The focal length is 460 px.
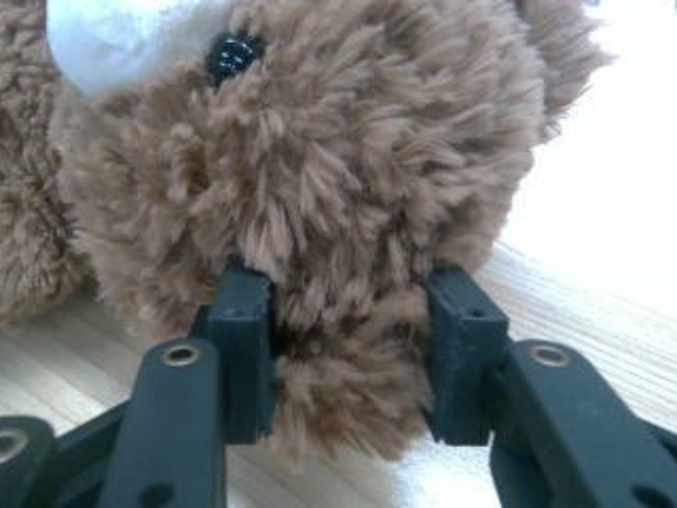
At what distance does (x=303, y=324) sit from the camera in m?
0.085

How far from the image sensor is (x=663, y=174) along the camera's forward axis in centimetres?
21.4

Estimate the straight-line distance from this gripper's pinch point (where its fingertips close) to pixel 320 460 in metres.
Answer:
0.053

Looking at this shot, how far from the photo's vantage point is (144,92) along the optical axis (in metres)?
0.085

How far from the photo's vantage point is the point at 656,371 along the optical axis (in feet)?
0.487

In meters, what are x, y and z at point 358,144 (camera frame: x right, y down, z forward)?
(0.003, -0.020, 0.083)

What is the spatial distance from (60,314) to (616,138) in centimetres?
25.8

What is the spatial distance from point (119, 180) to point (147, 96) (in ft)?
0.057

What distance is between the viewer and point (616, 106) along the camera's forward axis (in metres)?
0.253

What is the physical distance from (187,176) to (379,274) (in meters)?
0.040

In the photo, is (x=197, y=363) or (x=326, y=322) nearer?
(x=197, y=363)

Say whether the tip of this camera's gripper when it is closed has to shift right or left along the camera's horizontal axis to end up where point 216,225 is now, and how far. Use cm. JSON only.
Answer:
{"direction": "left", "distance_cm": 2.2}

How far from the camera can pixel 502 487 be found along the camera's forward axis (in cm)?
7.0

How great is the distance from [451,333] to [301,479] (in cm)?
7.3

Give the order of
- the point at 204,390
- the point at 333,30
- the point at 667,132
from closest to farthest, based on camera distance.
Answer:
1. the point at 204,390
2. the point at 333,30
3. the point at 667,132

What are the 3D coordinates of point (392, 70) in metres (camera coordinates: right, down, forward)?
(0.009, -0.033, 0.083)

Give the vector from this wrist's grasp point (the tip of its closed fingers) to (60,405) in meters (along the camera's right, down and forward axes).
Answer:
(-0.086, 0.041, 0.024)

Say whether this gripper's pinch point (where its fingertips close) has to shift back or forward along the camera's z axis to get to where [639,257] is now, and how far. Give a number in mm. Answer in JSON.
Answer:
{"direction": "forward", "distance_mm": 68}

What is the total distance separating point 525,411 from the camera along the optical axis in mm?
65

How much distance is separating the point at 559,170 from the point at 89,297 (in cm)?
20.6

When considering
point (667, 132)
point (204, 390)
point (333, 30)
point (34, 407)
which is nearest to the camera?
point (204, 390)

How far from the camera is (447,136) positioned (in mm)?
85

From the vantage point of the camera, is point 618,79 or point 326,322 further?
point 618,79

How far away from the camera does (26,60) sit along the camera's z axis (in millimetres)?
132

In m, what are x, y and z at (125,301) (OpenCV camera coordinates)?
(-0.046, 0.010, 0.095)

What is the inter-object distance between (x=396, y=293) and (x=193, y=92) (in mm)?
53

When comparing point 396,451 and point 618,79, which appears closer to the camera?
point 396,451
